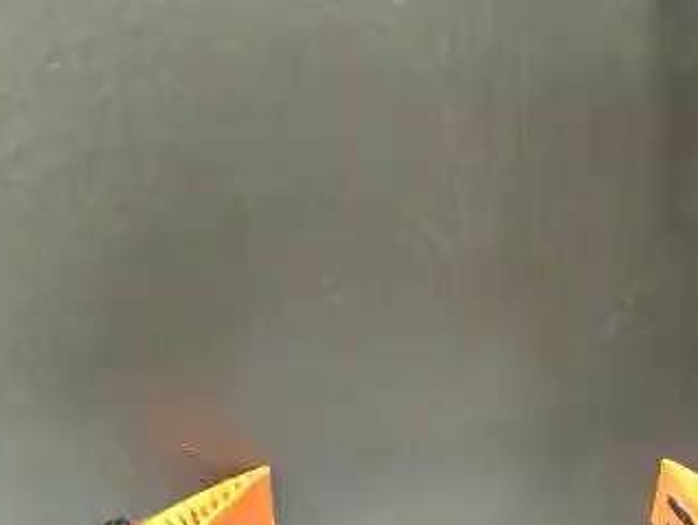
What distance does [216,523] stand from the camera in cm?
15.2

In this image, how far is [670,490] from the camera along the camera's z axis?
0.14 metres

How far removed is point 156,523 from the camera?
0.14 meters

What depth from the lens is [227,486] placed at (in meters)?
0.16
